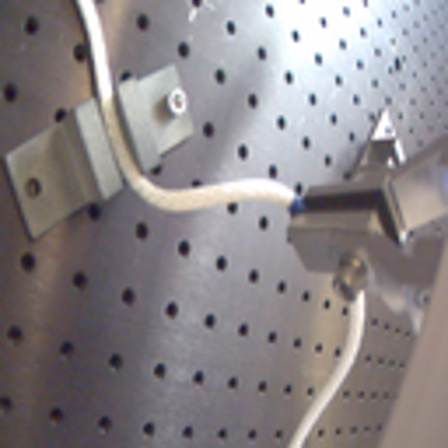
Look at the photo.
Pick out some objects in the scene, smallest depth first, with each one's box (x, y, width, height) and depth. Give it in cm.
- metal clamp: [7, 102, 115, 136], 14.8 cm
- metal bracket: [4, 66, 188, 172], 14.9 cm
- metal clamp: [116, 66, 76, 106], 17.3 cm

